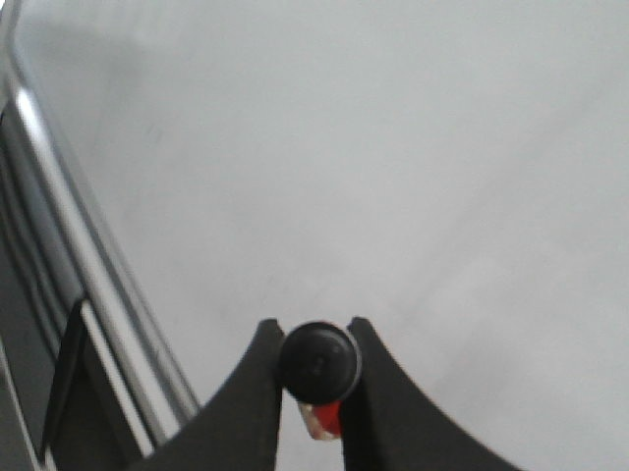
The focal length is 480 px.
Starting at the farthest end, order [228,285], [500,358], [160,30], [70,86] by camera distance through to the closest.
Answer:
[70,86]
[160,30]
[228,285]
[500,358]

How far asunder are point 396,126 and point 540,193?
7.7cm

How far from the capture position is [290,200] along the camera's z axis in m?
0.291

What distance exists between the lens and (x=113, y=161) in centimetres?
46.5

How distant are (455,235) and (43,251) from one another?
0.552 metres

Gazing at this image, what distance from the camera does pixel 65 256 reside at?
56.3 cm

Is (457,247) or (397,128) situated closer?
(457,247)

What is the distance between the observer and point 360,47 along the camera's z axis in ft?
0.840

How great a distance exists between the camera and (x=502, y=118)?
0.203 metres

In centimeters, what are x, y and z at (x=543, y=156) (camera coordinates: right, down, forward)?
(8.9, -2.7, 19.2)

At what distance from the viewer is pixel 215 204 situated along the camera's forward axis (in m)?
0.347

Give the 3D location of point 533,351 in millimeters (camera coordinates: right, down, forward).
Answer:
(86, 51, 194)

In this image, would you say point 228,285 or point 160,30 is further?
point 160,30

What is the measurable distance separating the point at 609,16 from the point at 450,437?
0.177m

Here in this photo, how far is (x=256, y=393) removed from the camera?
8.0cm

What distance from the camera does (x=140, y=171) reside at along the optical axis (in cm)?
42.7

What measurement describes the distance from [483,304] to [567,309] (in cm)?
3.3

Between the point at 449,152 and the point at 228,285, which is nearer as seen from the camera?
the point at 449,152

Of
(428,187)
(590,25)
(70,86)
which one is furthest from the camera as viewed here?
(70,86)

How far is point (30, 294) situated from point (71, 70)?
0.294 meters

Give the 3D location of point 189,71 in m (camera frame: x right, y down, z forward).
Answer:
(-0.099, -0.118, 0.371)

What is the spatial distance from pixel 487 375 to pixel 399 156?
108 mm

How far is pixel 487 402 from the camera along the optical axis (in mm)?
208
